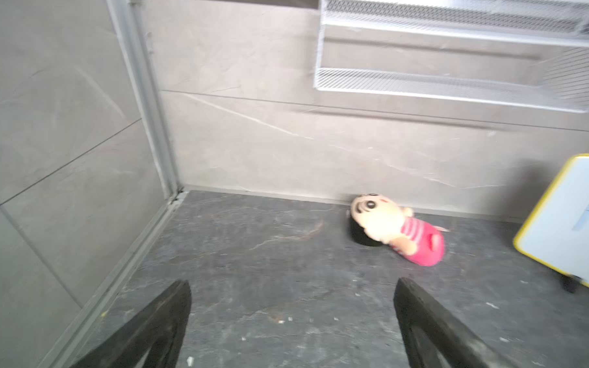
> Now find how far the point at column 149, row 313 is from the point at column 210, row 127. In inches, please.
I'd say 18.9 inches.
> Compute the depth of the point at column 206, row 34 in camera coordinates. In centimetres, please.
Approximately 39.8 centimetres.
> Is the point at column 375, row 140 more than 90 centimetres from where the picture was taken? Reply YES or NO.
NO
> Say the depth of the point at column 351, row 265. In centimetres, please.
About 43.3 centimetres.
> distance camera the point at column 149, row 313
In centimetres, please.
It's about 7.5 centimetres away.
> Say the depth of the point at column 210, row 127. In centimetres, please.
50.1 centimetres or so.
